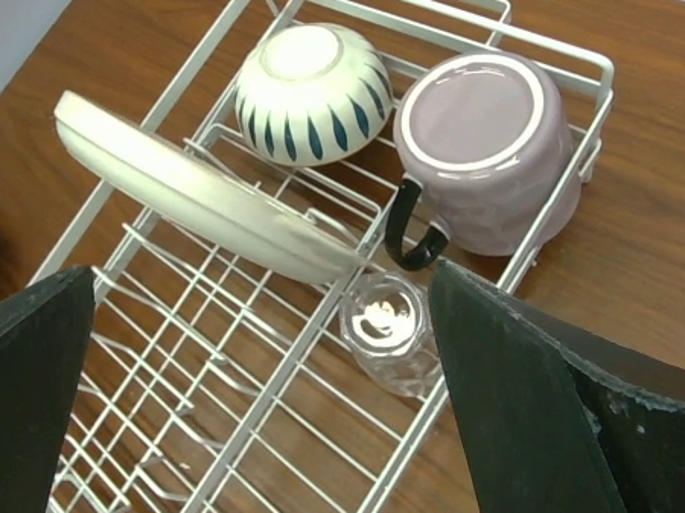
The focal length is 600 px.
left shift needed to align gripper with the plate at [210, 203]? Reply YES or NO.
YES.
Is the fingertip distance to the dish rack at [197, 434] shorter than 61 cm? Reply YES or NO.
YES.
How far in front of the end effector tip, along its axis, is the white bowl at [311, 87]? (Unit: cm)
About 22.1 cm.
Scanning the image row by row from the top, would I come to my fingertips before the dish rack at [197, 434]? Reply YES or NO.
YES.
